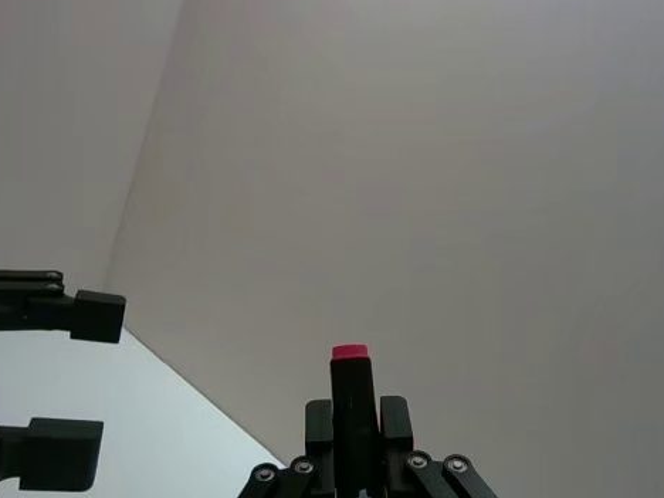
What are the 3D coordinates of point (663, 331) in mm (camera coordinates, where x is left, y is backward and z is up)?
(-218, -361, -54)

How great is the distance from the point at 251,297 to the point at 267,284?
0.095 feet

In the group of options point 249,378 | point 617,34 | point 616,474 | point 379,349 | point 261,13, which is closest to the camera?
point 616,474

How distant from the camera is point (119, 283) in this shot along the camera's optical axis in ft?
2.82

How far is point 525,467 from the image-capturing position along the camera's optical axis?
1.353 ft

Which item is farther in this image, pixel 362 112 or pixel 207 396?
pixel 207 396

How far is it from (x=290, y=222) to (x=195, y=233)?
18.0 cm

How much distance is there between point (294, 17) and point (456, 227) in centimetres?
33.3

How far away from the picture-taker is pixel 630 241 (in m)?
0.38

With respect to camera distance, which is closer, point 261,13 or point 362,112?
point 362,112

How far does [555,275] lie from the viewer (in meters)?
0.41

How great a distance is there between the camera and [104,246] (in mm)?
808

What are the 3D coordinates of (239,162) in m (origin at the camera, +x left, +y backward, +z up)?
(0.113, -0.683, 0.105)

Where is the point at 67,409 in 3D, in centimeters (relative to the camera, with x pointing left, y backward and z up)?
(25.1, -53.0, -15.2)

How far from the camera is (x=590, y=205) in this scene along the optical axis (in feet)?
1.32

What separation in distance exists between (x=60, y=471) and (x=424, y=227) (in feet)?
1.27

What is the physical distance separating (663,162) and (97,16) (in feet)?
2.08

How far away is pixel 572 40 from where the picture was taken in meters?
0.42

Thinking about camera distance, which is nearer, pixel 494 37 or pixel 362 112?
pixel 494 37

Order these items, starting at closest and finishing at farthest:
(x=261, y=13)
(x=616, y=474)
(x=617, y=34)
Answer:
(x=616, y=474)
(x=617, y=34)
(x=261, y=13)

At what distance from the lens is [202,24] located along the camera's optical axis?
76.9 cm

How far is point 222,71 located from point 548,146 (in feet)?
1.50

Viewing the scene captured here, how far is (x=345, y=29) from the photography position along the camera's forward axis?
58.5 cm
